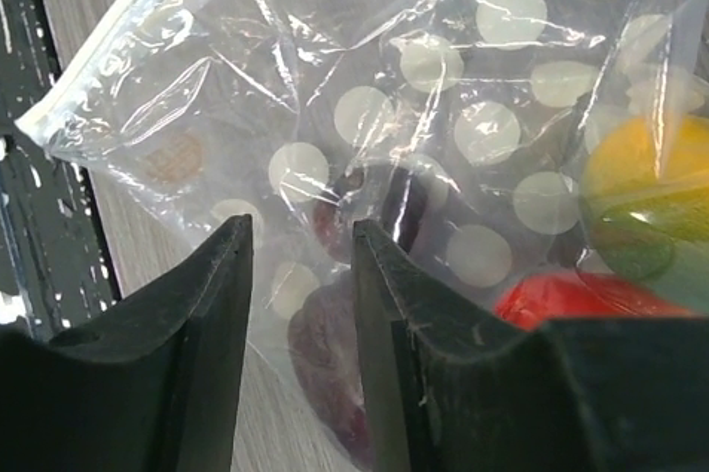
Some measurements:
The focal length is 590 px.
tool tip to the red fruit at (565, 294): 4.3 in
the yellow fruit at (691, 224) left or right of hand: right
forward reach from the jaw tips to the yellow fruit at (691, 224): 0.5 in
